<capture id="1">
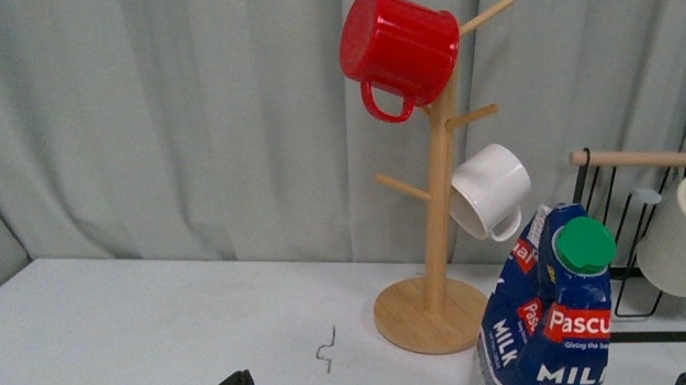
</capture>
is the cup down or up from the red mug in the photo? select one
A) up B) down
B)

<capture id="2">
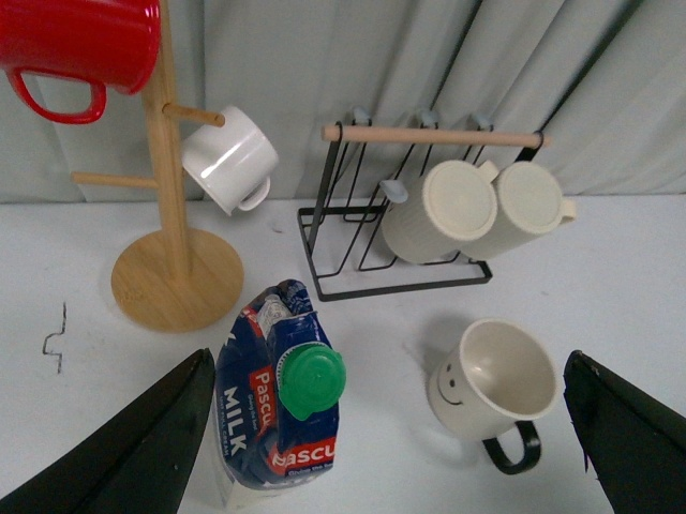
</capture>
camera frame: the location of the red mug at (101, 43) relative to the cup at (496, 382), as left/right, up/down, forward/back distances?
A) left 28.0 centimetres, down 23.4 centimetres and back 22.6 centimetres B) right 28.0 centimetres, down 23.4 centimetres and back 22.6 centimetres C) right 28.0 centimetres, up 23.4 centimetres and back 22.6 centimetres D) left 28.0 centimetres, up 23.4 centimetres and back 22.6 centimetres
D)

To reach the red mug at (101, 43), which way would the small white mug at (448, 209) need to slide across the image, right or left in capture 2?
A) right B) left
B)

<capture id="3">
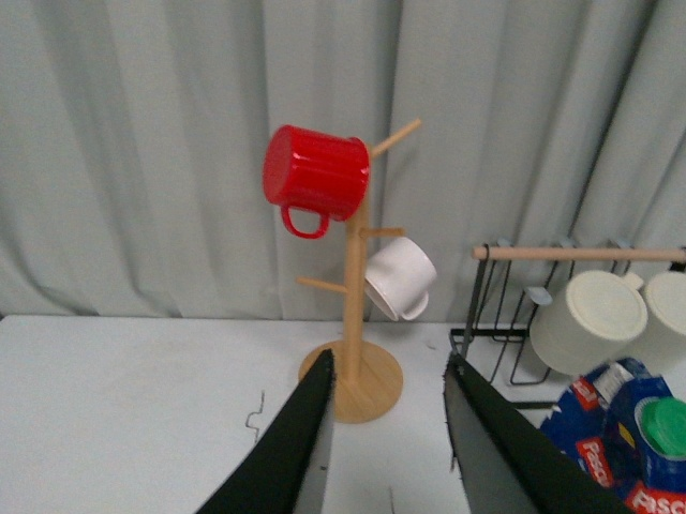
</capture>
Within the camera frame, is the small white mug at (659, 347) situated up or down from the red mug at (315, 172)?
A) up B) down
B)

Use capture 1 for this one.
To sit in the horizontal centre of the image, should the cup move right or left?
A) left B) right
A)

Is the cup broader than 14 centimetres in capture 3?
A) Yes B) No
B)

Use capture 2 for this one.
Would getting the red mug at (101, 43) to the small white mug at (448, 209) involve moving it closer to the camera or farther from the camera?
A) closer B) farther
B)

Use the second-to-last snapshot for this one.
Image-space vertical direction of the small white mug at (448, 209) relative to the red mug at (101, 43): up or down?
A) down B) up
A)

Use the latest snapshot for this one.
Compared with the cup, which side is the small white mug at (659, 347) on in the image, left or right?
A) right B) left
A)

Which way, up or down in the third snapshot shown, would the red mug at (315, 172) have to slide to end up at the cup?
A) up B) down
B)

